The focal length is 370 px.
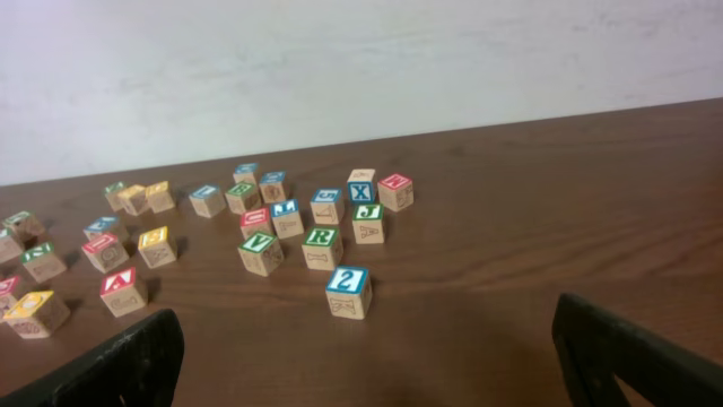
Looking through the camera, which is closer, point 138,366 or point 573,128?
point 138,366

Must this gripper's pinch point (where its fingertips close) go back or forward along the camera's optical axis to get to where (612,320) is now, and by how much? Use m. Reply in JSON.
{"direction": "back", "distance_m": 0.020}

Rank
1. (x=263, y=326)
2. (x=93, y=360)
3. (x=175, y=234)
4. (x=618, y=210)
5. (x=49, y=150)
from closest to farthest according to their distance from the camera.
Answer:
(x=93, y=360) < (x=263, y=326) < (x=618, y=210) < (x=175, y=234) < (x=49, y=150)

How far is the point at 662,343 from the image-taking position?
6.6 centimetres

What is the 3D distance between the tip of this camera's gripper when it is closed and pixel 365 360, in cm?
19.5

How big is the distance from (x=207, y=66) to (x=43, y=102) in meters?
0.298

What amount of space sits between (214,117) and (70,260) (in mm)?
292

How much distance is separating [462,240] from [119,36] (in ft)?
1.887

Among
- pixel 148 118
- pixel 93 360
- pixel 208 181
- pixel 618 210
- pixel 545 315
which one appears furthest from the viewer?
pixel 148 118

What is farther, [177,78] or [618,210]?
[177,78]

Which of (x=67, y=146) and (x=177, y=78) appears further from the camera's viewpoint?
(x=67, y=146)

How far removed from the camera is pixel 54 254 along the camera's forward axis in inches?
16.26

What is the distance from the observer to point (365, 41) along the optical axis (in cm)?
53.8

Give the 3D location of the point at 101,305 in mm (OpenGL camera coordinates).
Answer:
(-258, -105, -365)

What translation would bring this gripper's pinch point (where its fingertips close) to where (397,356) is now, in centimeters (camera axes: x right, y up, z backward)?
(2.9, -8.0, -17.5)

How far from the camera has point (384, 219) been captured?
418mm

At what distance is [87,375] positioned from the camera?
6.5 centimetres

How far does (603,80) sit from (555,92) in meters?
0.071

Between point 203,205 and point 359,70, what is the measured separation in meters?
0.301

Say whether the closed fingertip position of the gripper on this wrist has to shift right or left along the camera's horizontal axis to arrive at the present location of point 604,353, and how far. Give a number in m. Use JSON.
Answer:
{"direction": "right", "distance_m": 0.051}

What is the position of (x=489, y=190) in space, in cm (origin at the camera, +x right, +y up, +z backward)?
(15.7, 1.3, -43.6)

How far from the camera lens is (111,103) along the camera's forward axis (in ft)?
1.977

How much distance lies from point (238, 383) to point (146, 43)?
52.2cm

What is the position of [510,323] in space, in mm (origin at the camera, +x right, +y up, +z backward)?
(116, -93, -279)

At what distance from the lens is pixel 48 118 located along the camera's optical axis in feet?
2.036

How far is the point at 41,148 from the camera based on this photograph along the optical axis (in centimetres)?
65.3

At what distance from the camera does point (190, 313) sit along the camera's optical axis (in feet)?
1.106
